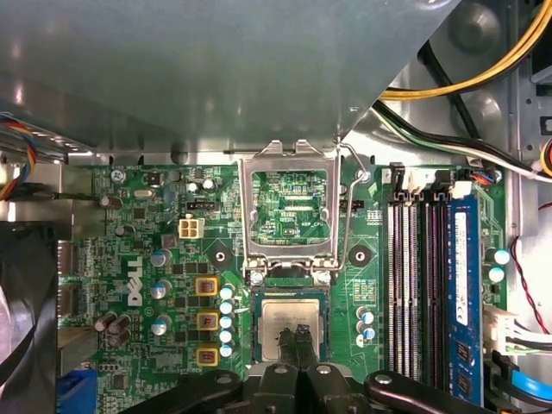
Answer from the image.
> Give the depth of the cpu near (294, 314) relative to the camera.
about 17.8 centimetres
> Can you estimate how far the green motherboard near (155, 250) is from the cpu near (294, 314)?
about 8.2 centimetres
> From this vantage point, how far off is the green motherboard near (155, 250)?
about 18.5 centimetres
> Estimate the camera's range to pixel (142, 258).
about 18.5 centimetres
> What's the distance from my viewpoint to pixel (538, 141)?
about 19.1 centimetres
